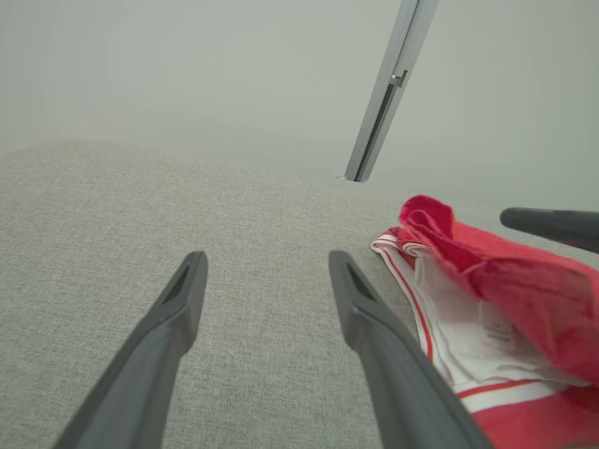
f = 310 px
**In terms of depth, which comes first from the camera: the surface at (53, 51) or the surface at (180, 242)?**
the surface at (180, 242)

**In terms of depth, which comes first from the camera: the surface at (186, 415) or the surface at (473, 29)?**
the surface at (186, 415)

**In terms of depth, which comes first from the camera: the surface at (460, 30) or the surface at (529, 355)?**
the surface at (529, 355)

